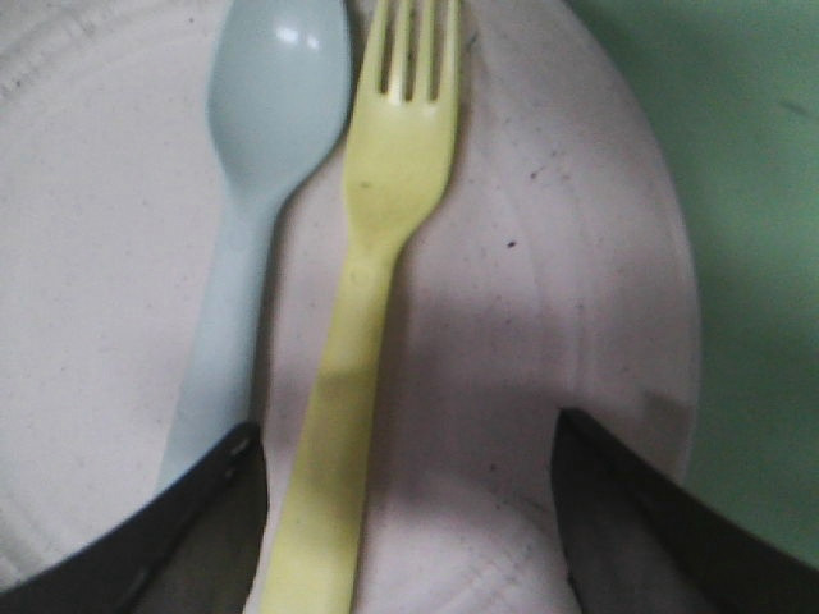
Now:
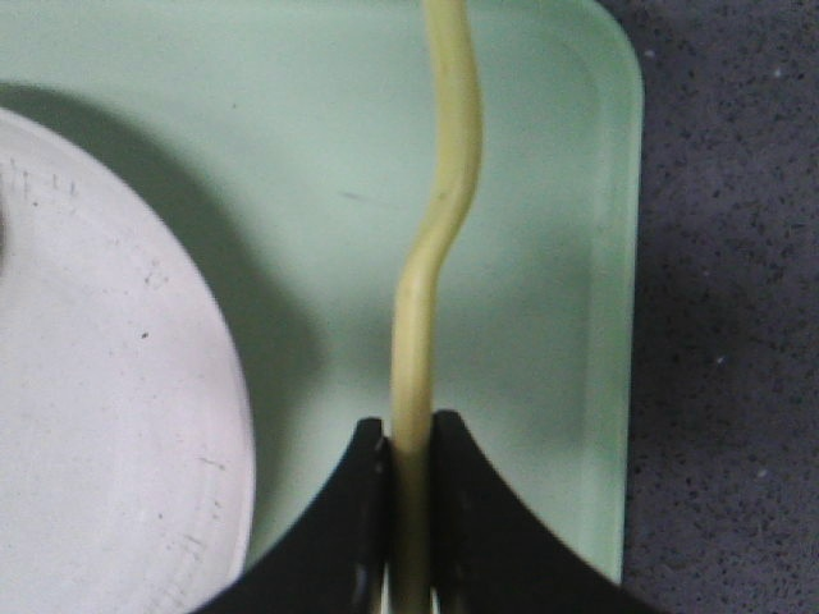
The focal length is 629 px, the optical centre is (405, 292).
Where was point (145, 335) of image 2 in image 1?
[506, 245]
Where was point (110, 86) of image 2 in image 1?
out of view
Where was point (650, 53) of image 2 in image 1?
out of view
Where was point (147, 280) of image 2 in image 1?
[534, 176]
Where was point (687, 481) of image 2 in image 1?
out of view
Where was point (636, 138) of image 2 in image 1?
out of view
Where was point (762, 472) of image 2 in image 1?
out of view
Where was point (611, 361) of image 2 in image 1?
out of view
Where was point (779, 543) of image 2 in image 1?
out of view
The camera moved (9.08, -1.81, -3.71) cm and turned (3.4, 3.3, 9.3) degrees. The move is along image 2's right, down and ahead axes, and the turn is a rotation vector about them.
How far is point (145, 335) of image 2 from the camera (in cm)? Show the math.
In image 1: (506, 245)
Lens distortion: small
Without the rotation = (506, 245) rotated by (-3.4, -3.3, -9.3) degrees = (463, 270)
Disparity in x = 463 - 145 = 318 px
Pixels from centre = 463 - 405 = 58 px
Depth = (focal length * move right - pixels from centre * move ahead) / disparity = (629 * 9.08 - 58 * (-3.71)) / 318 = (5711.32 - (-215.18)) / 318 = 5926.5 / 318 = 18.6 cm
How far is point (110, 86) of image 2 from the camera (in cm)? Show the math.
In image 1: out of view, so can't triangulate
Depth ≈ 18.9 cm
